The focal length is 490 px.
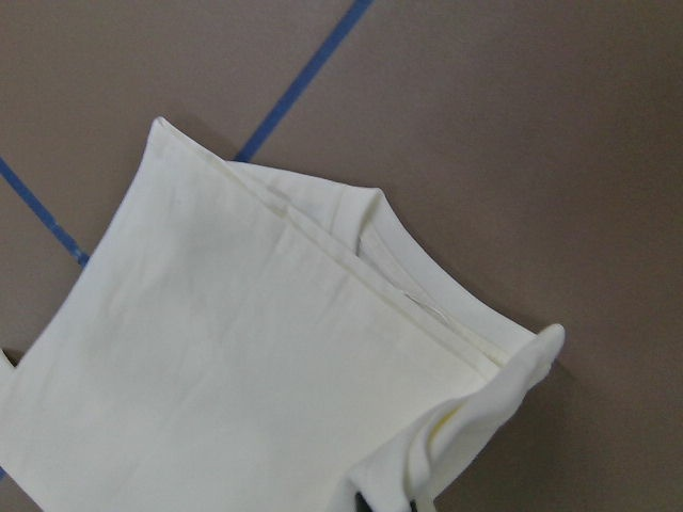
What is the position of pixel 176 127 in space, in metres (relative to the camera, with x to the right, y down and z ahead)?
(-0.120, -0.092, 0.357)

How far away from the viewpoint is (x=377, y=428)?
31.1 centimetres

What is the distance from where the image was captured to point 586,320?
27.9 centimetres

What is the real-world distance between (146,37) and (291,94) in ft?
0.430

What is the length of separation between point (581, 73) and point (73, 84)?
366 mm

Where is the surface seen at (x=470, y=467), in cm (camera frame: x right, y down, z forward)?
(7.7, 12.9, 29.7)

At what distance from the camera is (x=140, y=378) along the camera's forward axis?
0.363 metres

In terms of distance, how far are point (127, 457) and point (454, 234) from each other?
28.8 centimetres

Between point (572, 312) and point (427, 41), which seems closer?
point (572, 312)

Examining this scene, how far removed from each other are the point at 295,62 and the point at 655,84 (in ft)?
0.705

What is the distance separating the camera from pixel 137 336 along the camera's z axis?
0.364 metres

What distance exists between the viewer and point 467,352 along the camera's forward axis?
29.4 cm

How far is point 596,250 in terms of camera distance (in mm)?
278

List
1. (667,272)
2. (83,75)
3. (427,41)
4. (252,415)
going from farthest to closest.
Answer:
(83,75) → (252,415) → (427,41) → (667,272)

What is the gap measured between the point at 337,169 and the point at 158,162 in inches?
5.41

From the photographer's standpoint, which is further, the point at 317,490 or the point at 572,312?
the point at 317,490

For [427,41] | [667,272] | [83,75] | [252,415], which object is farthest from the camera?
[83,75]

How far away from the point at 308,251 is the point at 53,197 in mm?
223

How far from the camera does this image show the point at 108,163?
0.377 metres

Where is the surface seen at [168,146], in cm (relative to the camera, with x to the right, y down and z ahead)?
(-12.6, -7.8, 35.6)

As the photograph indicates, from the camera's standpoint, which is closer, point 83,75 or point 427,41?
point 427,41

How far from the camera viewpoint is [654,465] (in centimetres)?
26.8

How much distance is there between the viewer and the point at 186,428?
35.1cm
